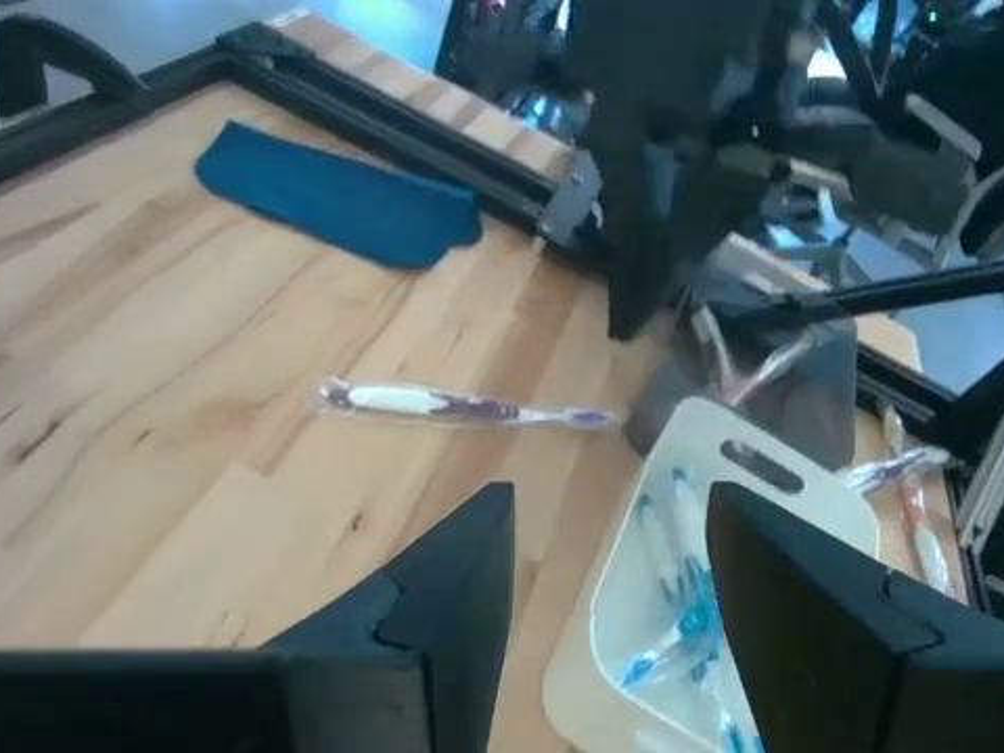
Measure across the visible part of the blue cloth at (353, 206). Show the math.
Physical size ≈ 21.4 cm
Opposite edges: (197, 161), (476, 242)
Size in the image = √((476 - 197)² + (242 - 161)²) = 291 px
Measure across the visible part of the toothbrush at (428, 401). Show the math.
Physical size ≈ 20.6 cm
Opposite edges: (318, 391), (620, 420)
Size in the image = √((620 - 318)² + (420 - 391)²) = 303 px
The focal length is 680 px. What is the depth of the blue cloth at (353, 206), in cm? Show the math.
Depth = focal length × physical size / size in the image = 680 × 21.4 / 291 = 50.0 cm
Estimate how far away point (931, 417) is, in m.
0.62
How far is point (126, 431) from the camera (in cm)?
34.7
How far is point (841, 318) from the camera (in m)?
0.56
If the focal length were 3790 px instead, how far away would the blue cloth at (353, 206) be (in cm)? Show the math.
Depth = focal length × physical size / size in the image = 3790 × 21.4 / 291 = 278.7 cm
